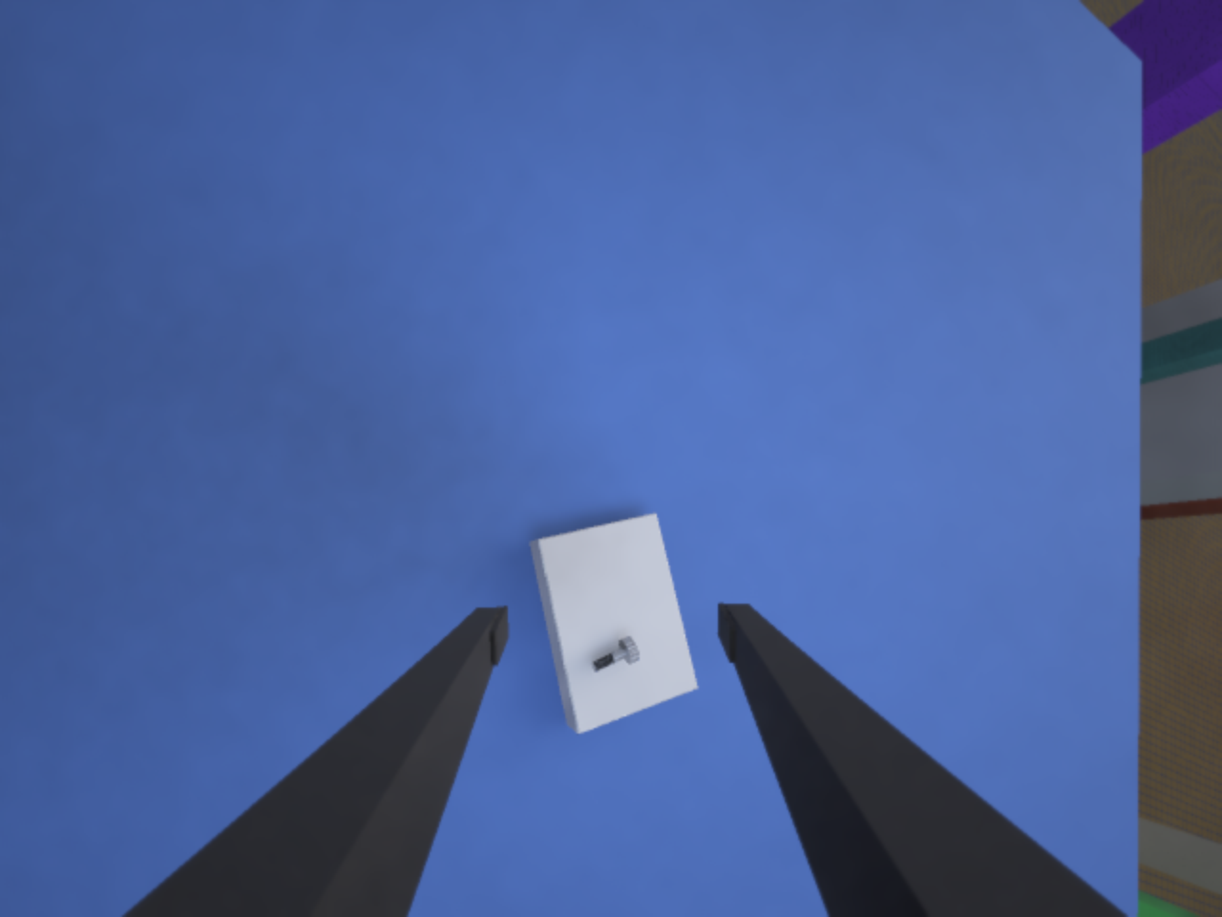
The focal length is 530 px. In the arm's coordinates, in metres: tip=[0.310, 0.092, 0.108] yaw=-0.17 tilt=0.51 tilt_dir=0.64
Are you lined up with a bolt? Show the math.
Bolt: pixel (617, 656)
Spot straight below the gripper: (523, 602)
Error right in the image ≈ 0.039 m
Error up in the image ≈ -0.024 m
Image right, in the arm's axes = (cos(yaw), sin(yaw)) = (cos(-0.17), sin(-0.17)) = (0.986, -0.169)
Image up, in the arm's axes = (-sin(yaw), cos(yaw)) = (0.169, 0.986)
Move = error right × image right + error up × image up = 0.039 × (0.986, -0.169) + (-0.024) × (0.169, 0.986) = (0.034, -0.030) m
Target = tip + move = (0.310, 0.092) + (0.034, -0.030) = (0.344, 0.062) m
Distance to move = √(0.034² + (-0.030)²) = 0.045 m
Lined up (within 0.02 m)? 0.045 ≥ 0.02, so no
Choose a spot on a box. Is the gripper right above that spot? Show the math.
Box: pixel (608, 608)
Spot straight below the gripper: (523, 602)
Error right in the image ≈ 0.037 m
Error up in the image ≈ -0.003 m
Image right, in the arm's axes = (cos(yaw), sin(yaw)) = (cos(-0.17), sin(-0.17)) = (0.986, -0.169)
Image up, in the arm's axes = (-sin(yaw), cos(yaw)) = (0.169, 0.986)
Move = error right × image right + error up × image up = 0.037 × (0.986, -0.169) + (-0.003) × (0.169, 0.986) = (0.036, -0.009) m
Target = tip + move = (0.310, 0.092) + (0.036, -0.009) = (0.346, 0.083) m
Distance to move = √(0.036² + (-0.009)²) = 0.037 m
Lined up (within 0.02 m)? 0.037 ≥ 0.02, so no
